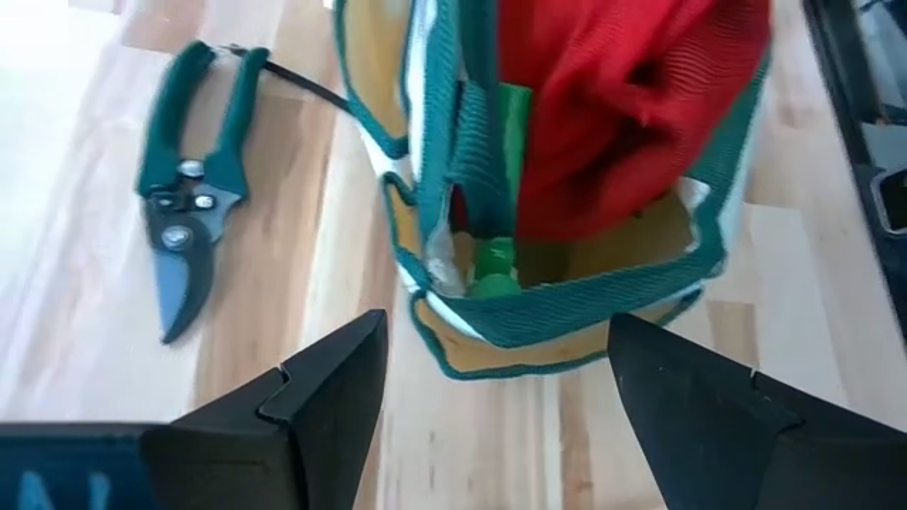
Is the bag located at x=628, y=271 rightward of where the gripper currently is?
yep
